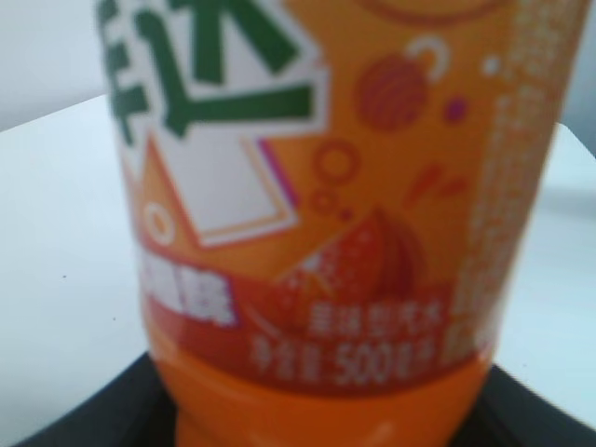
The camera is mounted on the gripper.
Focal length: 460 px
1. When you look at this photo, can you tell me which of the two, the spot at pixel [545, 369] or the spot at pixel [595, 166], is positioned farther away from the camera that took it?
the spot at pixel [595, 166]
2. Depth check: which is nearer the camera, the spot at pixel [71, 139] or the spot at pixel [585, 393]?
the spot at pixel [585, 393]
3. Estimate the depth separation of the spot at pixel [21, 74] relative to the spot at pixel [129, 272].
22.4cm
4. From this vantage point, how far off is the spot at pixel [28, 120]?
59.4cm
